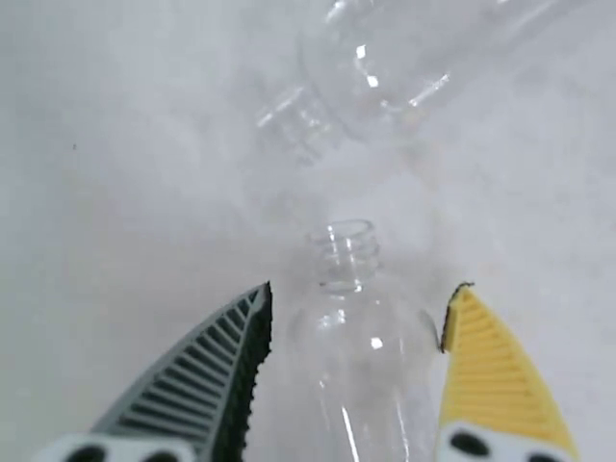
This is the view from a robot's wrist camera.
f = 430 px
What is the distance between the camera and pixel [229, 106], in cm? 13.3 centimetres
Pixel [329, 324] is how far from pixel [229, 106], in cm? 7.7 centimetres
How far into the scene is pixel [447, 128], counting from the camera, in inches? 4.9 inches
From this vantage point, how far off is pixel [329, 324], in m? 0.146 metres
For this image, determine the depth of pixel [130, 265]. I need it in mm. 154 millimetres
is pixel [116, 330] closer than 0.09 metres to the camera No
